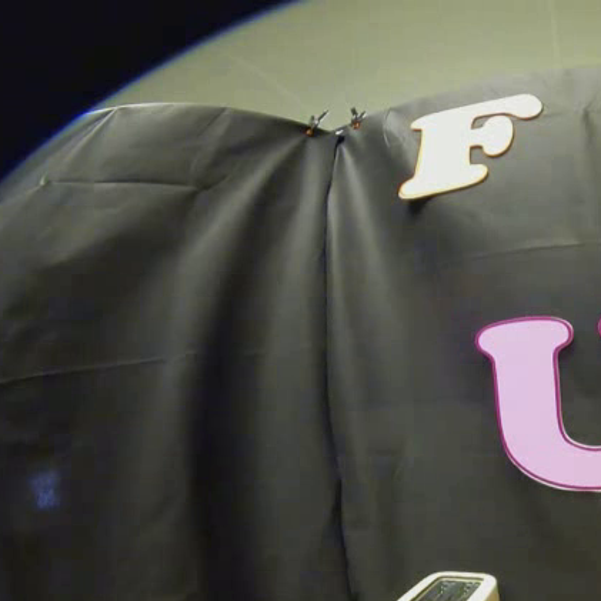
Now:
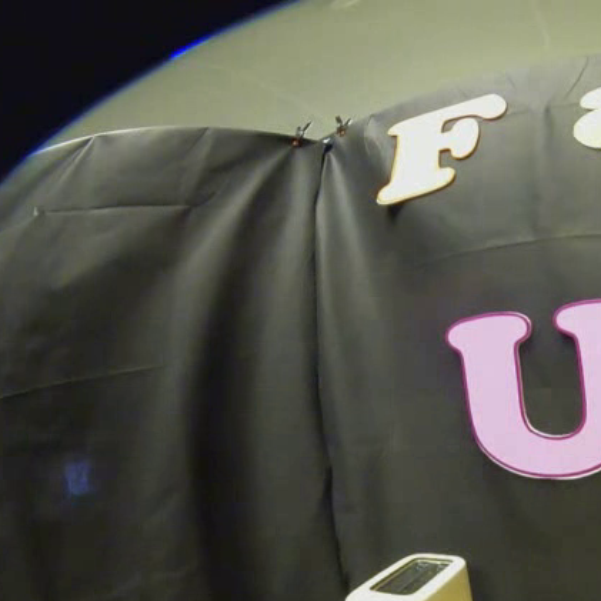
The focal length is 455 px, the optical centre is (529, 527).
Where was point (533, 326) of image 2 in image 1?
[574, 332]
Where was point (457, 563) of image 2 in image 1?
[488, 581]
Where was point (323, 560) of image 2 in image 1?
[332, 580]
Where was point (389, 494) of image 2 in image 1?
[405, 508]
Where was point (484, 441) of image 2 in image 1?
[515, 452]
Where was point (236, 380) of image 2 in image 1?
[240, 380]
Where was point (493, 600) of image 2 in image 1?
out of view
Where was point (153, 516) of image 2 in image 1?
[147, 531]
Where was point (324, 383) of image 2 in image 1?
[334, 387]
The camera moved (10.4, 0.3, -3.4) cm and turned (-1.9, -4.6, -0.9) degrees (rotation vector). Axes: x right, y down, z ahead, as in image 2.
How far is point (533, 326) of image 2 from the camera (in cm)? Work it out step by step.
Same point in image 1: (574, 332)
Lens distortion: too large to triangulate
Estimated depth: about 58.1 cm
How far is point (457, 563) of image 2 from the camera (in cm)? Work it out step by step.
Same point in image 1: (488, 581)
Lens distortion: too large to triangulate
Estimated depth: about 69.1 cm
